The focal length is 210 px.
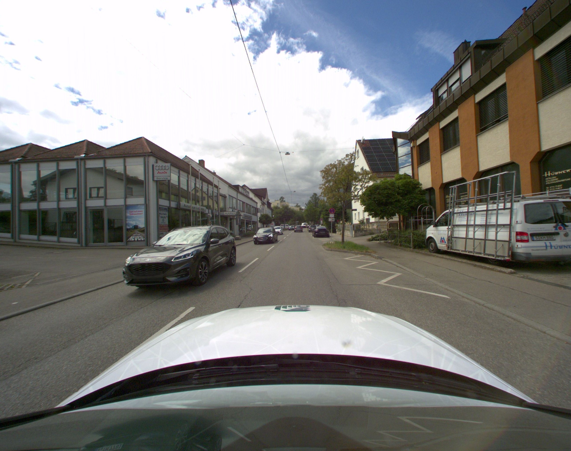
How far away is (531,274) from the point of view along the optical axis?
5.34 metres

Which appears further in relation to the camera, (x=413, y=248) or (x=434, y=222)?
(x=413, y=248)

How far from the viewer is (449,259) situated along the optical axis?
768cm

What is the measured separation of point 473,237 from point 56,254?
19.1m

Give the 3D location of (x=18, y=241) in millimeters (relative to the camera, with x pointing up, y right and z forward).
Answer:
(-1189, -19420, 15291)

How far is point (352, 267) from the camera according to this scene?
7212 mm

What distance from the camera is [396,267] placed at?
7.25 meters

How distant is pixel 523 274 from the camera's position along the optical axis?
211 inches

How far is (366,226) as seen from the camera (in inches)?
1050

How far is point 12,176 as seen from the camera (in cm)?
1564

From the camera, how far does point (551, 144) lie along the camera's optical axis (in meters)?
6.94

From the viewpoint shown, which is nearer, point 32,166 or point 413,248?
point 413,248

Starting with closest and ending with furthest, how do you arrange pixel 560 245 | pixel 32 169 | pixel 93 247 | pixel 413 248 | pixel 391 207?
pixel 560 245
pixel 413 248
pixel 391 207
pixel 93 247
pixel 32 169

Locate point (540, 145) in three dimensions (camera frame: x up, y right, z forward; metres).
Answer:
(2.63, 8.51, 7.25)

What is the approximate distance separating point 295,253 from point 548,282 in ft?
27.8

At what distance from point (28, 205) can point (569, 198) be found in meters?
28.4

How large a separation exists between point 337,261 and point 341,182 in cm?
623

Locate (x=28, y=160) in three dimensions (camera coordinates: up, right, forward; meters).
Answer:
(4.61, -19.12, 15.68)

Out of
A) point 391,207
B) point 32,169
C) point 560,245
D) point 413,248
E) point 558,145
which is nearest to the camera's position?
point 560,245

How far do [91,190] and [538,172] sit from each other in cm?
2459

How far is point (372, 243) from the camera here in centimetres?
1485

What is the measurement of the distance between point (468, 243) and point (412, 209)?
242 inches

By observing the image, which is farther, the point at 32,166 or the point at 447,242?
the point at 32,166
